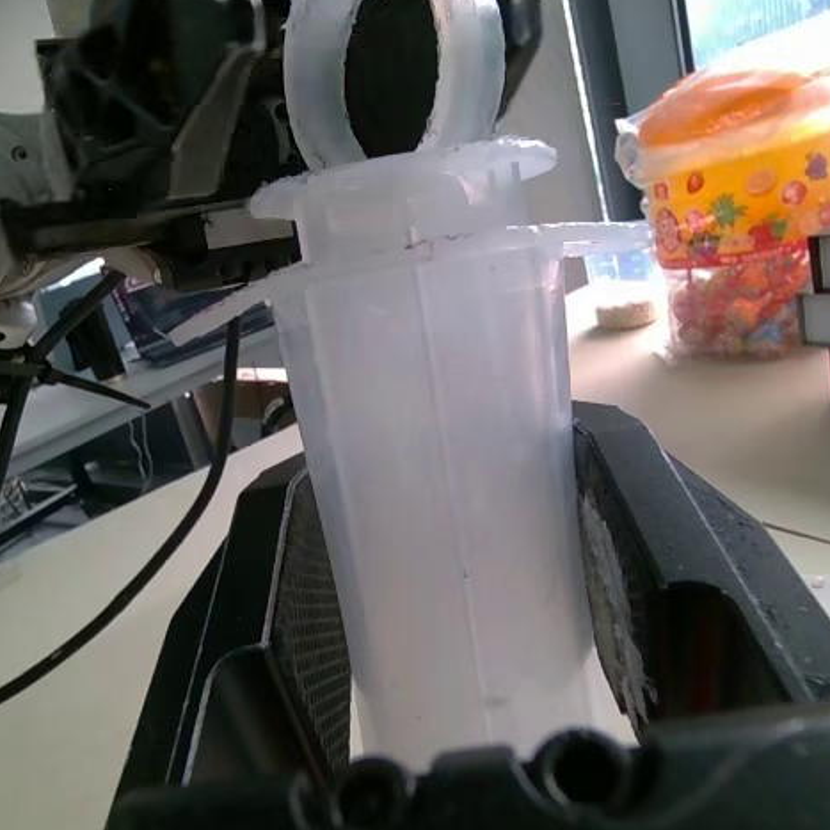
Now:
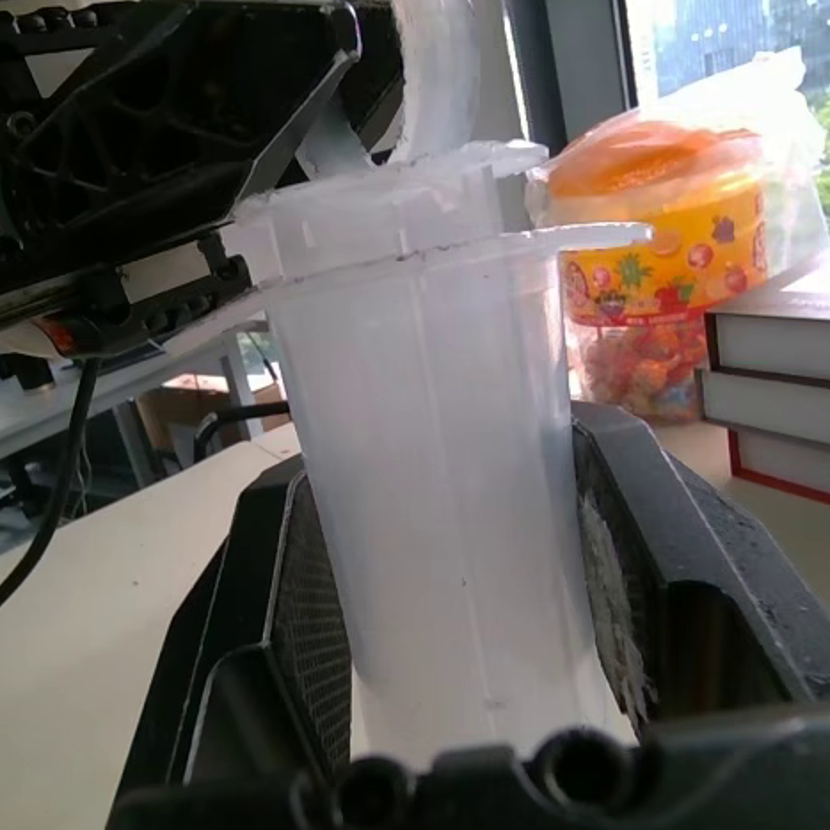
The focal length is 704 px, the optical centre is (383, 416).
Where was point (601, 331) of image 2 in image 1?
[691, 274]
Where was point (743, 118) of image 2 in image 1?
out of view
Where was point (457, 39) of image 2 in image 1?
moved
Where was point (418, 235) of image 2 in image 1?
moved
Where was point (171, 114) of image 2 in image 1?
moved
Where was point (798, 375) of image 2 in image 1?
out of view
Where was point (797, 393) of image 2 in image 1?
out of view
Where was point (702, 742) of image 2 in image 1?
on the gripper
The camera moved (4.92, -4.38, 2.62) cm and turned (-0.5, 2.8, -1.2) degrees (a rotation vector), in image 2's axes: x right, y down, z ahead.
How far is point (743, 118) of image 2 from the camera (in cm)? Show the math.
Same point in image 1: out of view, so can't triangulate
Estimated depth ≈ 43.0 cm
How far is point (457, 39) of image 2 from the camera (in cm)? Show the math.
Same point in image 1: it moved, so can't triangulate
Estimated depth ≈ 7.2 cm
